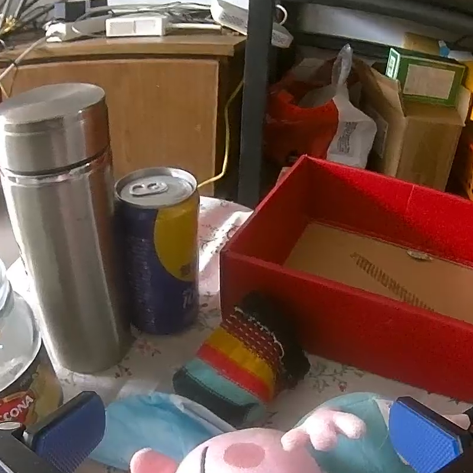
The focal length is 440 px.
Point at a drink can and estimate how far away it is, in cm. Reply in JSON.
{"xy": [157, 202], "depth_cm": 25.9}
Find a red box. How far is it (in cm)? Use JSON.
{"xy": [347, 324], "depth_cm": 28.9}
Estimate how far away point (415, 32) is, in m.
0.795
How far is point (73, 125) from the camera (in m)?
0.188
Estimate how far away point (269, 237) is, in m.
0.364
